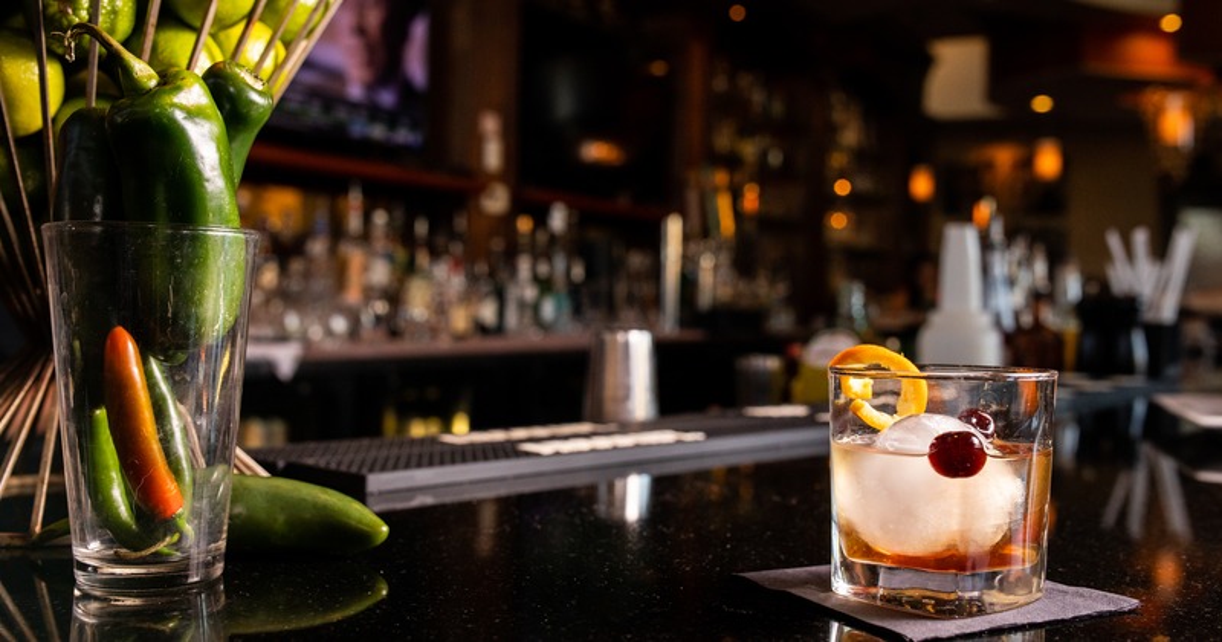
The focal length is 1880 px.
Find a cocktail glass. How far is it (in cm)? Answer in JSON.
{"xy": [940, 485], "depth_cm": 76.7}
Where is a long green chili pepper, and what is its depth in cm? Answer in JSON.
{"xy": [174, 194], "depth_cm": 76.6}
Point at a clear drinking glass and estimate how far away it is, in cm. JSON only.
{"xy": [147, 393], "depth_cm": 74.8}
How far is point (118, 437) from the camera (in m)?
0.748
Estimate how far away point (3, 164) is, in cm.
83.5
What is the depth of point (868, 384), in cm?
77.7
